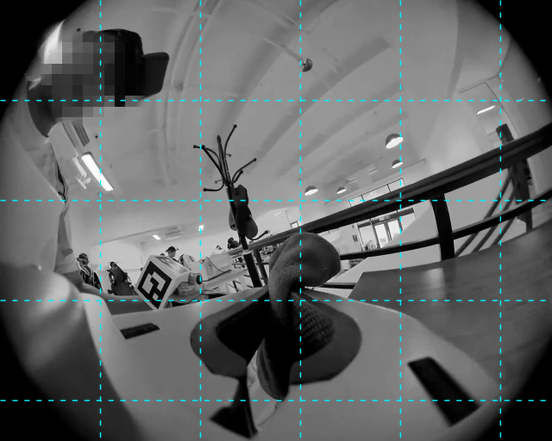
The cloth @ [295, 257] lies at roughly 0.3 feet from the camera.
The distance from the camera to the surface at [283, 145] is 14.6 feet.
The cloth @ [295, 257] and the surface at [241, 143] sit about 15.3 feet from each other.
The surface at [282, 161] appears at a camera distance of 17.1 feet.
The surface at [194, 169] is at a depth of 12.7 feet.
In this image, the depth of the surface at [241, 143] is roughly 12.4 feet.
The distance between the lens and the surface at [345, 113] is 10.9 feet.
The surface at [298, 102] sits 9.7 feet from the camera.
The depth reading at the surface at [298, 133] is 13.2 feet.
